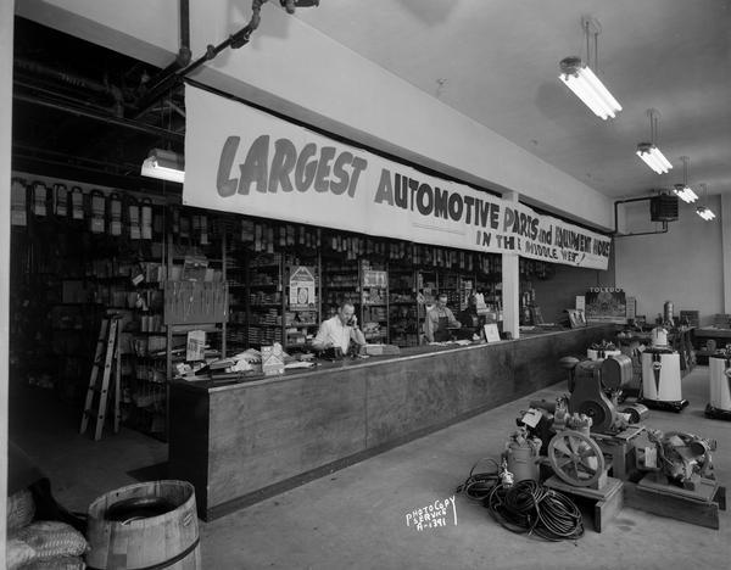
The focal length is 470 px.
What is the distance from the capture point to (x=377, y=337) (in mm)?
8211

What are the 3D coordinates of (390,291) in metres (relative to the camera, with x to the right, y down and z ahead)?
(0.48, 0.13, 9.11)

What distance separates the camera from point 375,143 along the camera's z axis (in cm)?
448

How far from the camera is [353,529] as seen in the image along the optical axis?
3.06 m

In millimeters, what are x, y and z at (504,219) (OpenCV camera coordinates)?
(1846, -863, 6227)

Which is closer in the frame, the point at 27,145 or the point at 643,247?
the point at 27,145

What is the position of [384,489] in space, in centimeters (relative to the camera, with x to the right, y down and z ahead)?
(15, 160, 369)

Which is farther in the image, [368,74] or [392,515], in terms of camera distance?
[368,74]

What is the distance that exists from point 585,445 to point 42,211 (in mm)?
5318

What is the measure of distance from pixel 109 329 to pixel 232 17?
12.6ft

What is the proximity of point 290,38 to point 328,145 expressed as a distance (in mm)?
815

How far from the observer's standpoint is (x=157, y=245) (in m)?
5.32

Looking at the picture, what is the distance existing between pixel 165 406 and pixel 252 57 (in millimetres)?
3647

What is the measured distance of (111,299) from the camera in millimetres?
5859

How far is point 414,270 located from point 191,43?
6.61m

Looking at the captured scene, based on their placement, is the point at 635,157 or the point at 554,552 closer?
the point at 554,552

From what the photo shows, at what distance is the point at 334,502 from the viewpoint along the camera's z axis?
3463 mm

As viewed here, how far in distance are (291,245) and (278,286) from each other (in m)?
0.66

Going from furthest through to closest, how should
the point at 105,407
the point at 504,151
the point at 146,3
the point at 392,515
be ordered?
the point at 504,151
the point at 105,407
the point at 392,515
the point at 146,3

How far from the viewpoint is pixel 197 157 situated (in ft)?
9.64

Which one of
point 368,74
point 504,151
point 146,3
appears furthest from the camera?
point 504,151

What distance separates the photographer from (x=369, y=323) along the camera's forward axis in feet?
26.6

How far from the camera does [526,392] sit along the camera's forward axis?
23.0ft
